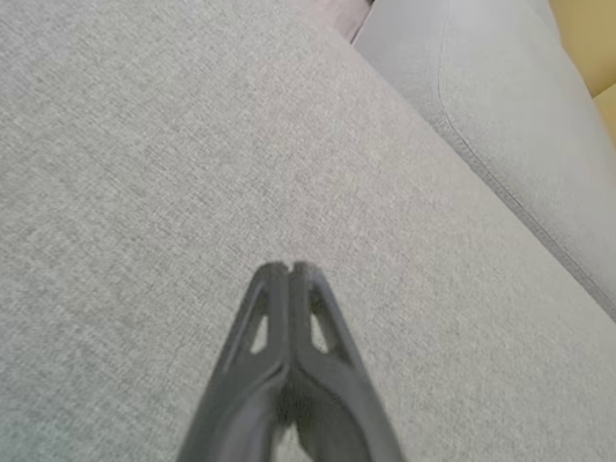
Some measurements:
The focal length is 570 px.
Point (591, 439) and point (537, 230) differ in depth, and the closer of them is point (591, 439).
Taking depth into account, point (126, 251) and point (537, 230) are 556mm apart.
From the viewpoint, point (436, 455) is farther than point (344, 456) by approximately 145mm.
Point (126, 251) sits 167mm from the camera.
